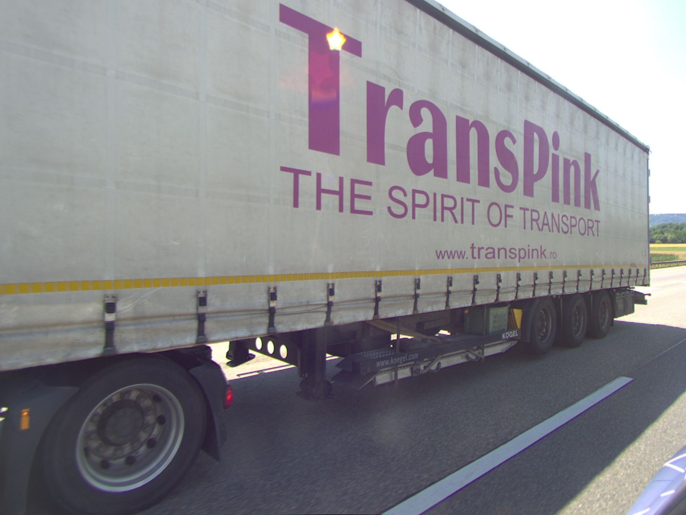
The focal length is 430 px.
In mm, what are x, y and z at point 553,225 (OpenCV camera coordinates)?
(3133, -458, 6393)

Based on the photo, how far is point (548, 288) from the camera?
20.6 ft

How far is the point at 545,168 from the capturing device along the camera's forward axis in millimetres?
6195

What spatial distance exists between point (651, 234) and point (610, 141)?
3.39 m

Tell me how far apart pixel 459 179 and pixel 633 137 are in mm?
6696

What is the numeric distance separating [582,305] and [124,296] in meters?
7.33

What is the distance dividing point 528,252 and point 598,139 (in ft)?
11.0

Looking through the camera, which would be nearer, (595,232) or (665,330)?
(595,232)

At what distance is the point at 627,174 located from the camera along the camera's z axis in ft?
28.4

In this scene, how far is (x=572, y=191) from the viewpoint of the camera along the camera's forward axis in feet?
22.6

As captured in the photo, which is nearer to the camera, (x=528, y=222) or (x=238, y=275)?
(x=238, y=275)

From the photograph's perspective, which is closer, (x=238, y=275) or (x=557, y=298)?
(x=238, y=275)

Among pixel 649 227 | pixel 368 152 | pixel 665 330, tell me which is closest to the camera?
pixel 368 152

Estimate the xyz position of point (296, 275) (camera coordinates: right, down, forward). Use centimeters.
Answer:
(-34, 13, 315)

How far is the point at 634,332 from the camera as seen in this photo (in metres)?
8.43

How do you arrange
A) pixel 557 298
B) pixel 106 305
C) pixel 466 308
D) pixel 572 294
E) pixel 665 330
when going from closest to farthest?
pixel 106 305 < pixel 466 308 < pixel 557 298 < pixel 572 294 < pixel 665 330

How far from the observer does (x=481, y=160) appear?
16.5 feet

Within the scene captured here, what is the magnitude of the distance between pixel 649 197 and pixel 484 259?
7284mm

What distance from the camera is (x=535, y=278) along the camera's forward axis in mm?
5958

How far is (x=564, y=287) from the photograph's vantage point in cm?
663

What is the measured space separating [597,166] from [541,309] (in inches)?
122

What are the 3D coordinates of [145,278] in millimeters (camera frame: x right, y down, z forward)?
(-1132, 116, 2420)

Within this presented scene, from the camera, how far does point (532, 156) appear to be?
5941 millimetres
